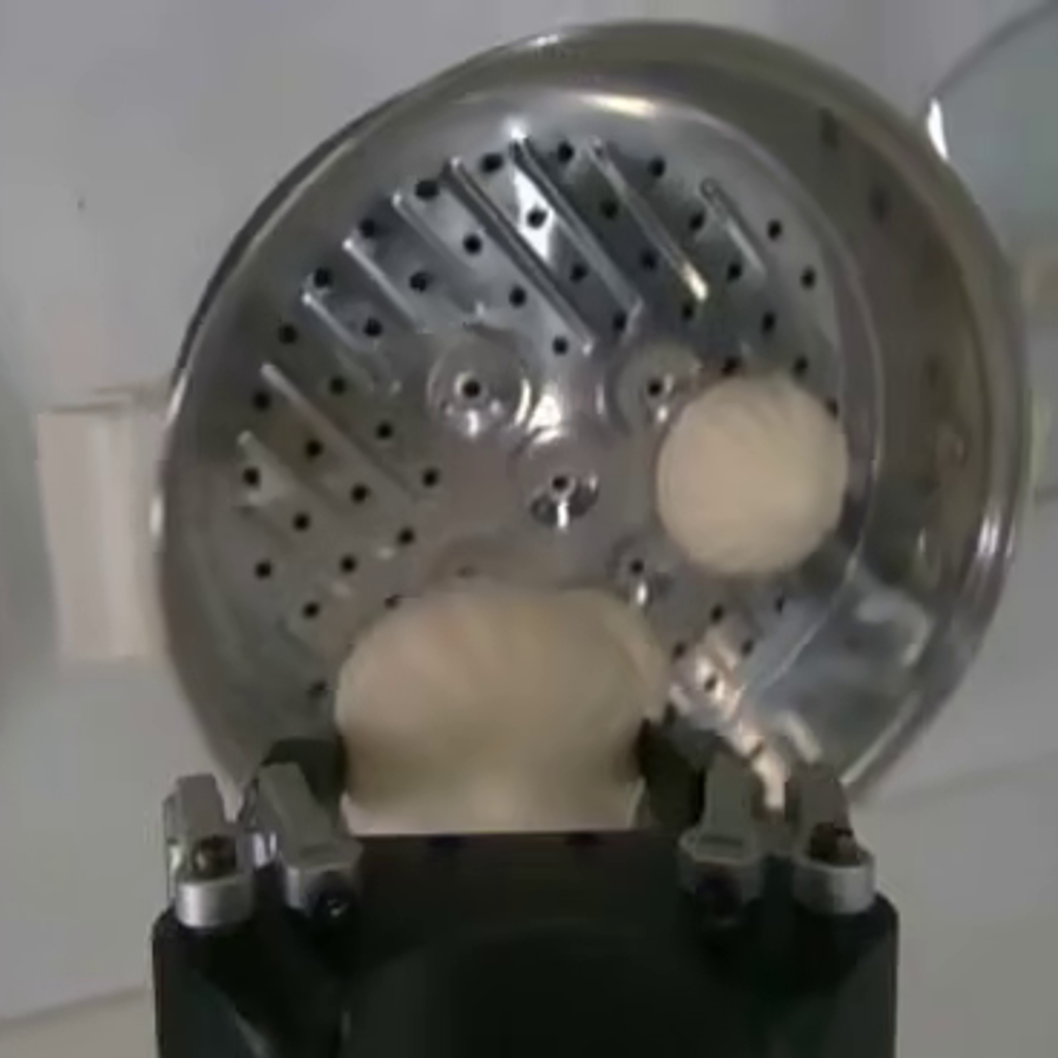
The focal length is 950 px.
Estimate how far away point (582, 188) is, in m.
0.340
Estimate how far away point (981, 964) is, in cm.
55.2
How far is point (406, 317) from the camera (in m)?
0.339
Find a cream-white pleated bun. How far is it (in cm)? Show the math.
Pixel: (757, 447)
Edge pixels: (751, 378), (751, 573)
Span in pixels = 573 - 378 = 195 px
Actual span ~ 7.3 cm
Distance from the camera = focal length * actual span / span in pixels = 950 * 7.3 / 195 = 35.6 cm
